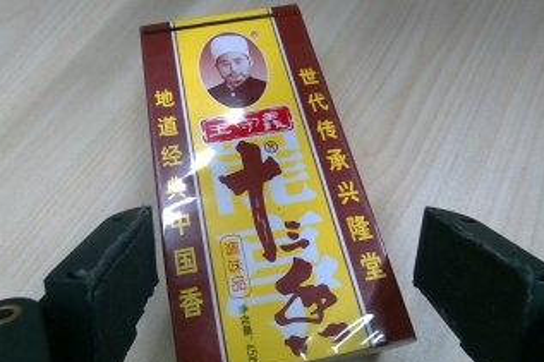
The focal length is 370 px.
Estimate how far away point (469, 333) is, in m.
0.08
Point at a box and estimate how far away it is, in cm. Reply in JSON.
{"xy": [285, 299], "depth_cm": 9.3}
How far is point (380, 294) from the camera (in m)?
0.09
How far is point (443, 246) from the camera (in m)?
0.08
